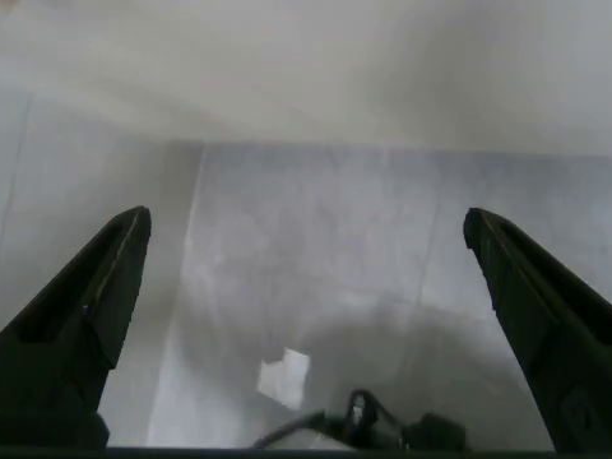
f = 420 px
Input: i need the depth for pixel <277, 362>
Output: Around 81.6 cm.
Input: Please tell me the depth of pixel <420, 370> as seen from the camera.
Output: Around 67.1 cm.
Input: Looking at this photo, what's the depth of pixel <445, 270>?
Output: Around 67.2 cm.
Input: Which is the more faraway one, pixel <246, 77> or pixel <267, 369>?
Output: Pixel <267, 369>.
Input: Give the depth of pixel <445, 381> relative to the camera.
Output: Around 64.9 cm.
